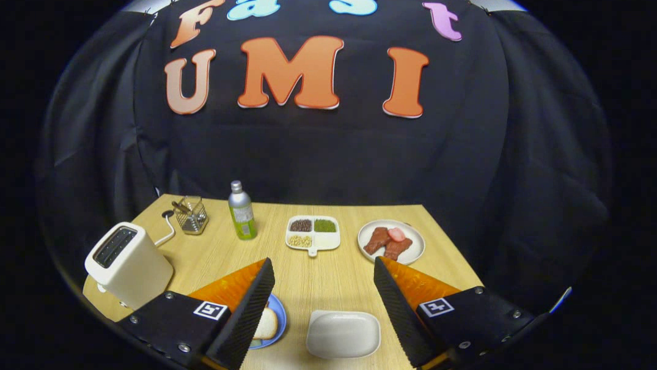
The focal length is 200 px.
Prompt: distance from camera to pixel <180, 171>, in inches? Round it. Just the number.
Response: 31

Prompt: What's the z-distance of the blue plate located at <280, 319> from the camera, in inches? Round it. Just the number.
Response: 11

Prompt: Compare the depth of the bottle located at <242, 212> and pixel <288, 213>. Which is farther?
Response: pixel <288, 213>

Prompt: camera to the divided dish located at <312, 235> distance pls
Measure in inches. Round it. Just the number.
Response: 22

